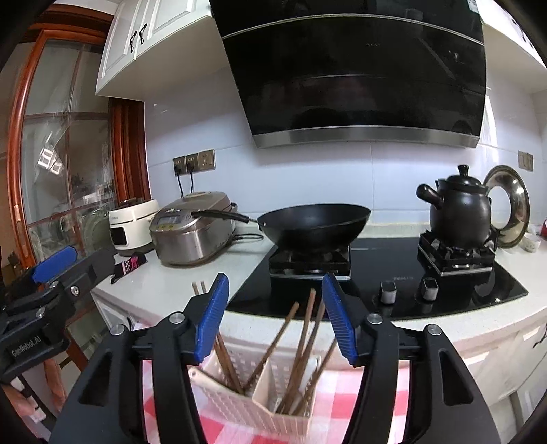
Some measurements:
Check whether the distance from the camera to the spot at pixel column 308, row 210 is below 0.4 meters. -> Nope
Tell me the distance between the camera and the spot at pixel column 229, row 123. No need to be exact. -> Depth: 0.84 meters.
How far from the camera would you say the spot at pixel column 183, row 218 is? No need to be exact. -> Looks like 0.61 meters.
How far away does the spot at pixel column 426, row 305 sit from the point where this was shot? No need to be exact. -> Estimated at 0.33 meters.
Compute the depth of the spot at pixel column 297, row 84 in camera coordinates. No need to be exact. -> Estimated at 0.54 meters.
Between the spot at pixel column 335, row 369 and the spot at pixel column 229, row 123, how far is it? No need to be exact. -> The distance is about 0.94 meters.
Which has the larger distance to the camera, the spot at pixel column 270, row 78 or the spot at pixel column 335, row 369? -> Looks like the spot at pixel column 270, row 78.
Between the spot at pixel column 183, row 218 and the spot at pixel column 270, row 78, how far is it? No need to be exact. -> My estimate is 0.52 meters.
